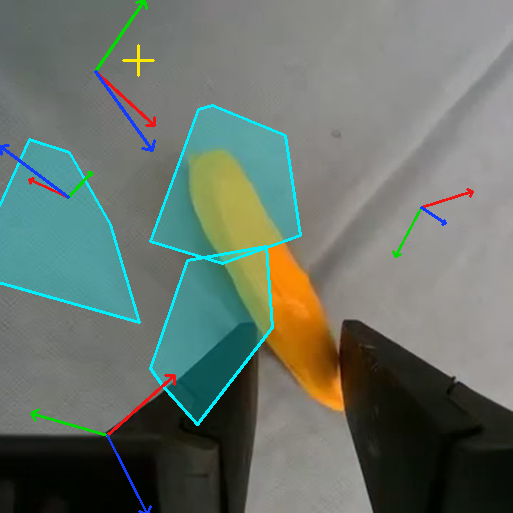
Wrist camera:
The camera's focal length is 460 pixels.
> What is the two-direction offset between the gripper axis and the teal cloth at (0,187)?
left 6.1 cm, up 3.7 cm
